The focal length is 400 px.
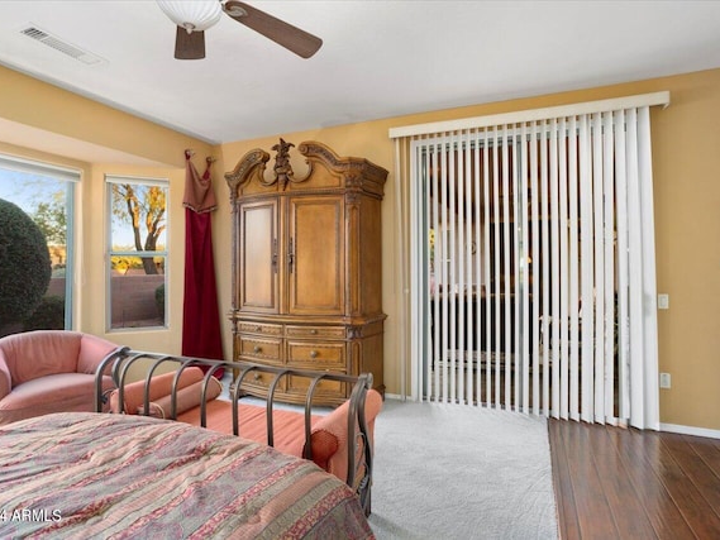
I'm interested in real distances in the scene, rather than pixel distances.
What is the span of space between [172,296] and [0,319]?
1424 mm

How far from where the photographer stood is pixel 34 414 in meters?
2.87

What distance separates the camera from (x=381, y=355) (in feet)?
13.0

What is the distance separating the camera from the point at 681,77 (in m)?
2.99

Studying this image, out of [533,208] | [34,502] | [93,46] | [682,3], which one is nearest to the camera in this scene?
[34,502]

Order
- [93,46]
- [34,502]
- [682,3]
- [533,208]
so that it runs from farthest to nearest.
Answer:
[533,208] → [93,46] → [682,3] → [34,502]

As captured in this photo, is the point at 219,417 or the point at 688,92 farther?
the point at 688,92

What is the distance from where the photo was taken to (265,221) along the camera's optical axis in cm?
392

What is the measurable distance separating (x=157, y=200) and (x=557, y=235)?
4.21 meters

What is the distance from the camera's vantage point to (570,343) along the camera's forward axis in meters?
3.22

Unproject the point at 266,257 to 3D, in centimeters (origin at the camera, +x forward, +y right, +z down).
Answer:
(391, -91, -12)

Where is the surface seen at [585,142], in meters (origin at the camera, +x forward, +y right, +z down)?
(3.18, 1.85, -1.05)

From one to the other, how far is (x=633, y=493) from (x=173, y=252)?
460 cm

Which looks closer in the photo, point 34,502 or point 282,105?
point 34,502

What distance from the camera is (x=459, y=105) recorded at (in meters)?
3.66

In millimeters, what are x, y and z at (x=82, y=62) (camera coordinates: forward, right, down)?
(3030, -2050, -1539)

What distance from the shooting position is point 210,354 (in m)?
4.62

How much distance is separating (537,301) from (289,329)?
224 centimetres

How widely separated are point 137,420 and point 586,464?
2612 millimetres

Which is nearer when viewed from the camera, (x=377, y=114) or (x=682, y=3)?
(x=682, y=3)

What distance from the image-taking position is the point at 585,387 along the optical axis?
317cm

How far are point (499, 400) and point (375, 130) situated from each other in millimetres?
2851

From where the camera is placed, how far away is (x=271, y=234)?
3882mm
